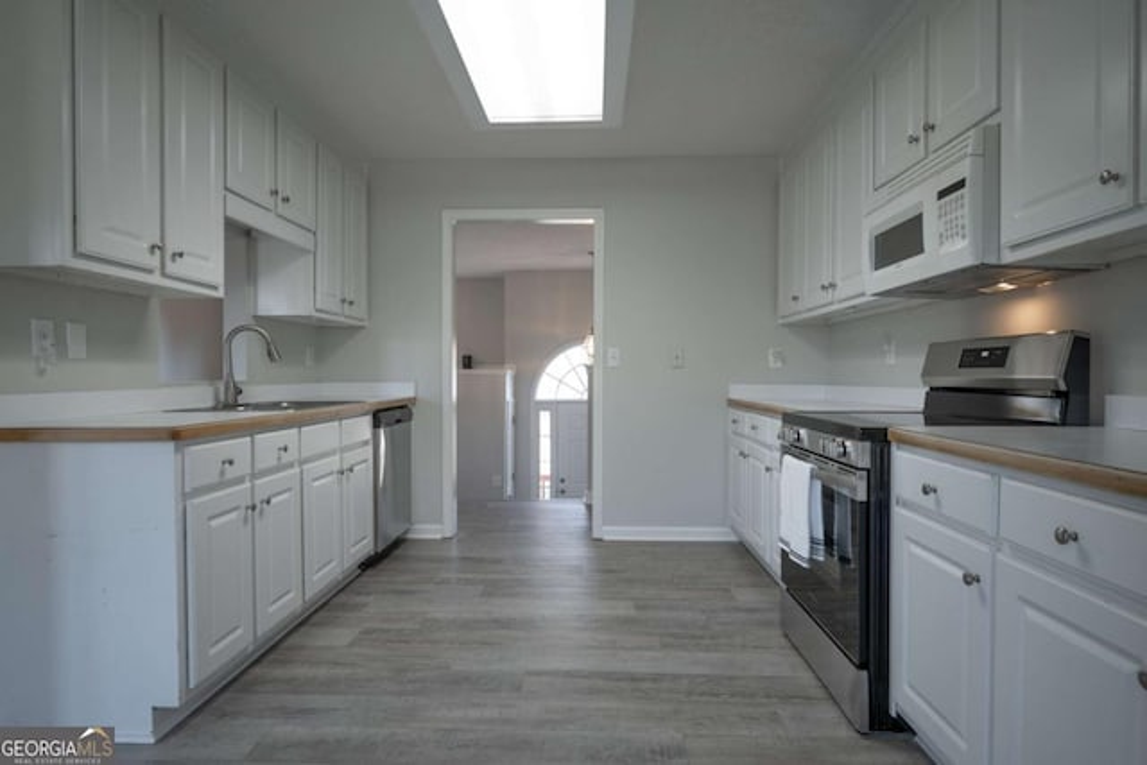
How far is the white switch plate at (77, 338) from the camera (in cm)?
199.7
